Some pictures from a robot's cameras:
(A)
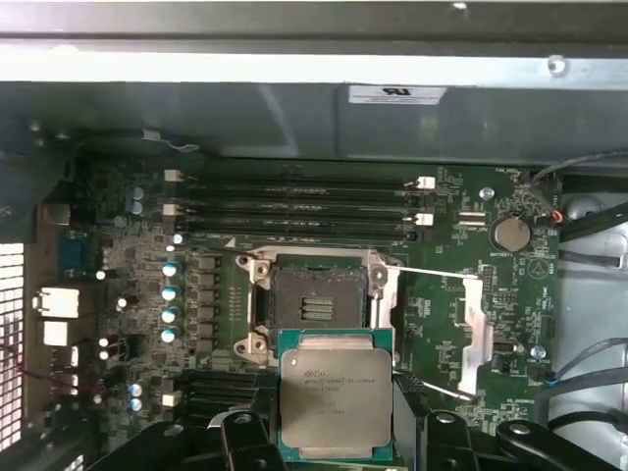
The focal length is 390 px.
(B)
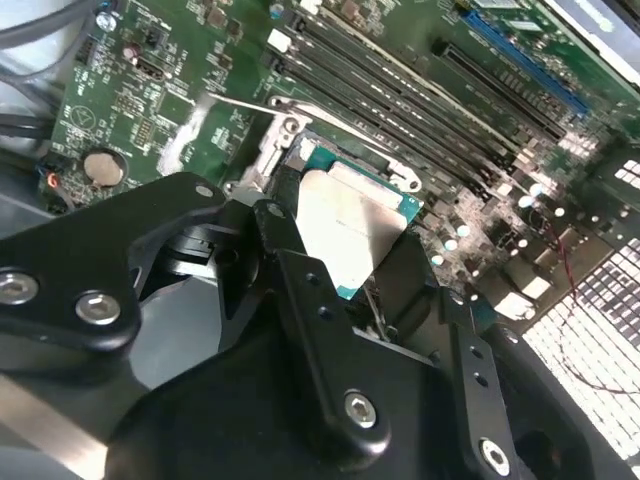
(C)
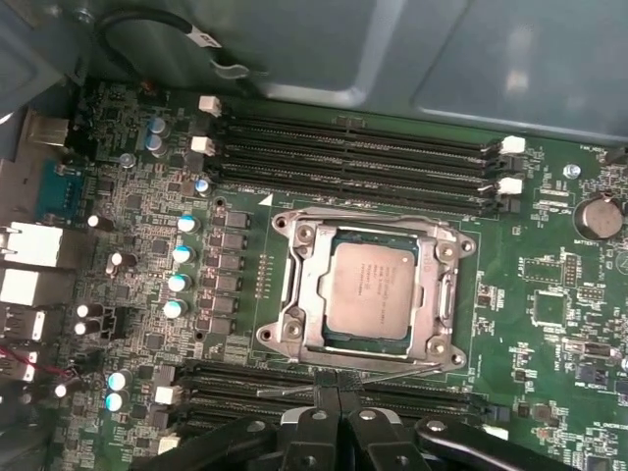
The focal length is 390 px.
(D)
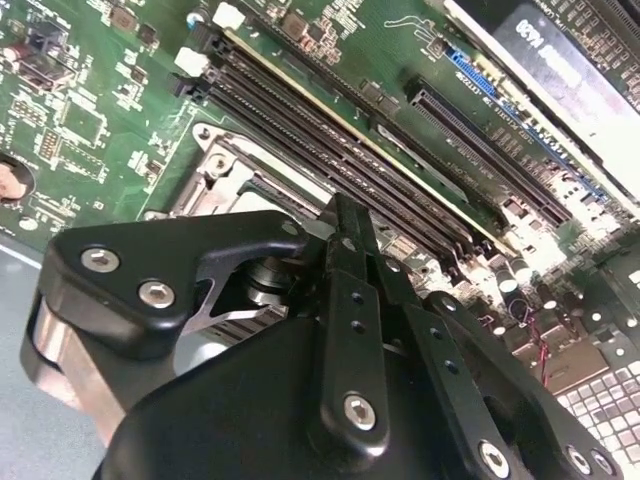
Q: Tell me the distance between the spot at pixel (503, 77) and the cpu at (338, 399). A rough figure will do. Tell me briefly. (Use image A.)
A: It comes to 12 centimeters.
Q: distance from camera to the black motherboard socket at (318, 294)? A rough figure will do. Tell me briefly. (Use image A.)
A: Maybe 24 centimeters.
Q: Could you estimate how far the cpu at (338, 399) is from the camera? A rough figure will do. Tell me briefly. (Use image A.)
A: It's 14 centimeters away.
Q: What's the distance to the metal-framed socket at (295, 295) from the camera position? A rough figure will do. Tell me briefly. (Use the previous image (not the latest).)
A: Approximately 19 centimeters.
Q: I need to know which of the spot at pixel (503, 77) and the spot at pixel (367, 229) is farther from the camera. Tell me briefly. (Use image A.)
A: I think the spot at pixel (367, 229).
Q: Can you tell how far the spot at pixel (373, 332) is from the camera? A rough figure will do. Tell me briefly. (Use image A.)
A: Around 15 centimeters.
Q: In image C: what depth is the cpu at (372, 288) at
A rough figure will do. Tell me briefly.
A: The cpu at (372, 288) sits about 19 centimeters away.
